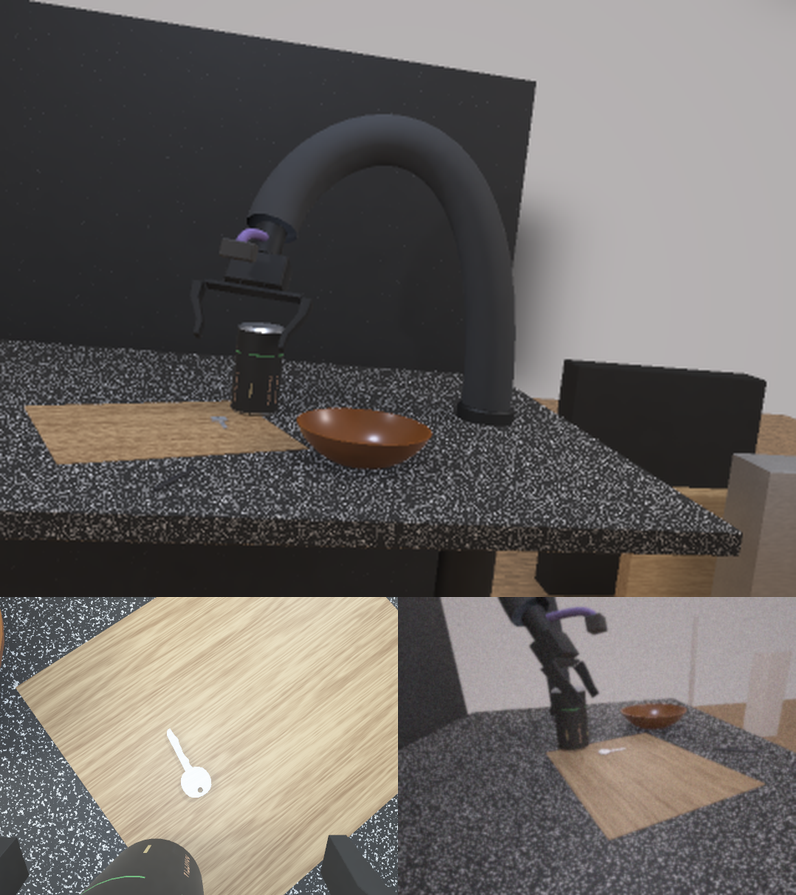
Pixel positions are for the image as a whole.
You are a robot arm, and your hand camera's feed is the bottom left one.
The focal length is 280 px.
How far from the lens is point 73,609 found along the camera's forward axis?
8.89 inches

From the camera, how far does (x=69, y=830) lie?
0.20m

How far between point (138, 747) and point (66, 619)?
118mm

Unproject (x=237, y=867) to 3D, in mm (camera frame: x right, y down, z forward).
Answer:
(28, 86, 203)

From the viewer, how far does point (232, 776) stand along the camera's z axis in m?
0.21

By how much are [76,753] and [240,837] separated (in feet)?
0.44

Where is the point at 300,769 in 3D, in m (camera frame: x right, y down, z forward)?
(0.077, 0.018, 0.213)

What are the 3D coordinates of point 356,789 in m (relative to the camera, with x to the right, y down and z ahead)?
(0.119, 0.033, 0.213)

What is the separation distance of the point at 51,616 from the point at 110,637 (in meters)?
0.05

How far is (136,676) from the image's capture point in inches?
8.63

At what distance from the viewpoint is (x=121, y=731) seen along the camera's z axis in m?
0.21

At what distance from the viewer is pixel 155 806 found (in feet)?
0.68

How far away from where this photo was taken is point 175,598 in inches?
8.99

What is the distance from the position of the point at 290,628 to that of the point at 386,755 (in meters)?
0.13

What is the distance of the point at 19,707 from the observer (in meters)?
0.21

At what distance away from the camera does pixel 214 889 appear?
0.660 feet

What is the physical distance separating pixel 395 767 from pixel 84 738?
237mm
